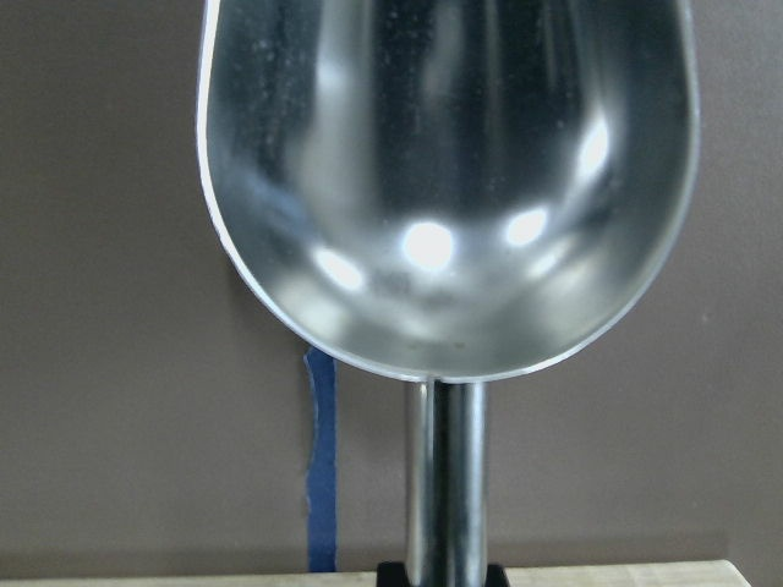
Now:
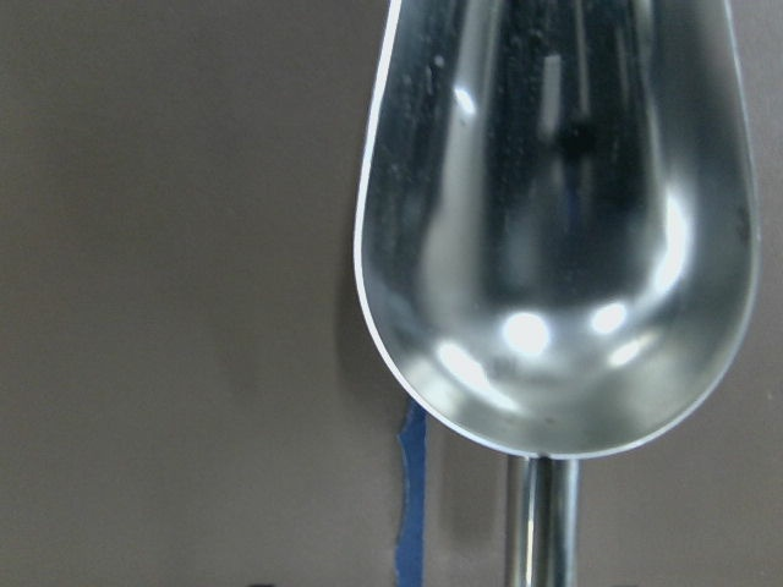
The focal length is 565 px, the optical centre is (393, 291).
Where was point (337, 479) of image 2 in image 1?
[240, 402]
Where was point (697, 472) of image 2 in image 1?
[626, 399]
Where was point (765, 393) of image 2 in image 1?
[699, 315]
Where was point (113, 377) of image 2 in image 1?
out of view
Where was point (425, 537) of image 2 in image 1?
[337, 464]
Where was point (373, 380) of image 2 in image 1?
hidden
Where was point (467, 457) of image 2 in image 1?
[380, 380]
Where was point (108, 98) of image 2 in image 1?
out of view
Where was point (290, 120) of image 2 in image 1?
out of view
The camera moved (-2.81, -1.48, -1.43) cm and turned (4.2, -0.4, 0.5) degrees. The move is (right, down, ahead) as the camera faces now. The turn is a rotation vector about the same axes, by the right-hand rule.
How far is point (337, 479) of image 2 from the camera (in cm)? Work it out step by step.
Match in image 1: (240, 402)
Lens distortion: small
With the camera's turn undone = (240, 402) rotated by (-4.2, 0.4, -0.5) degrees = (243, 447)
Shift in x = 243 - 337 = -94 px
Pixels from centre = 243 - 393 = -150 px
Depth = (focal length * move right - pixels from centre * move ahead) / shift = (565 * (-2.81) - (-150) * (-1.43)) / (-94) = (-1587.65 - 214.5) / (-94) = -1802.15 / (-94) = 19.2 cm
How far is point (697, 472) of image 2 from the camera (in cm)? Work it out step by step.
Match in image 1: (626, 399)
Lens distortion: small
With the camera's turn undone = (626, 399) rotated by (-4.2, 0.4, -0.5) degrees = (636, 441)
Shift in x = 636 - 697 = -61 px
Pixels from centre = 636 - 393 = 243 px
Depth = (focal length * move right - pixels from centre * move ahead) / shift = (565 * (-2.81) - 243 * (-1.43)) / (-61) = (-1587.65 - (-347.49)) / (-61) = -1240.16 / (-61) = 20.3 cm
